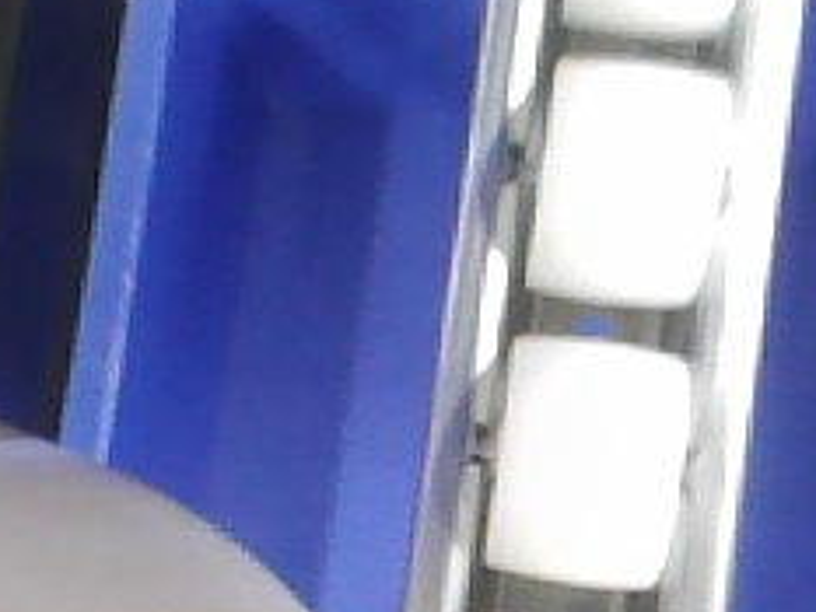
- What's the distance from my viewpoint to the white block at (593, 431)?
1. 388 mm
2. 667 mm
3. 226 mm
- 3
